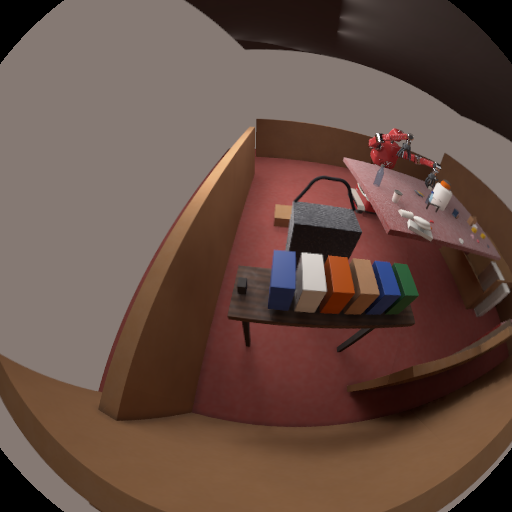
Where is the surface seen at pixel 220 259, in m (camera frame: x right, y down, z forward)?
(-0.272, 0.027, 1.462)

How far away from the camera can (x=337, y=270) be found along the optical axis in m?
0.56

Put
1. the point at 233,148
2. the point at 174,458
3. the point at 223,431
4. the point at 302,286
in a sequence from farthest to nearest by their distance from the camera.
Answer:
1. the point at 233,148
2. the point at 223,431
3. the point at 302,286
4. the point at 174,458

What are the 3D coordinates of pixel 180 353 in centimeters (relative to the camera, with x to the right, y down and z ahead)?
(-36.6, 47.3, 80.4)

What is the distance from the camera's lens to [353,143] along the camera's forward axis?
2.98m

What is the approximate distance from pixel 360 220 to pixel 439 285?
133.2 centimetres

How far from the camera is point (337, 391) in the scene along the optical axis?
3.266ft

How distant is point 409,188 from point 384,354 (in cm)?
155.9

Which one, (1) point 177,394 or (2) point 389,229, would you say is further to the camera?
(2) point 389,229

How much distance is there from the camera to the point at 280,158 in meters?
3.51

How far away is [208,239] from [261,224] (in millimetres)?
1054

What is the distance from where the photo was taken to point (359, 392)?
3.174ft

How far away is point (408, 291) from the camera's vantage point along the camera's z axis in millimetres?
495

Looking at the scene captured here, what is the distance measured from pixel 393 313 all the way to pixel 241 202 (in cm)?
185.2

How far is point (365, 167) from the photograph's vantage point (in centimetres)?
161.2

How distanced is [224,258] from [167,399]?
1.15 meters

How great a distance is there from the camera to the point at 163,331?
651 mm

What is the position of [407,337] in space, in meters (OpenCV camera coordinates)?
(1.301, 0.700, 1.192)

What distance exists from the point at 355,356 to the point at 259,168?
308.0 centimetres

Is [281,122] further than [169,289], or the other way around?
[281,122]

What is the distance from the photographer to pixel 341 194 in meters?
2.62

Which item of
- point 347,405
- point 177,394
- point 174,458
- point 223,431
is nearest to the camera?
point 174,458

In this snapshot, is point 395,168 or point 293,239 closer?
point 293,239
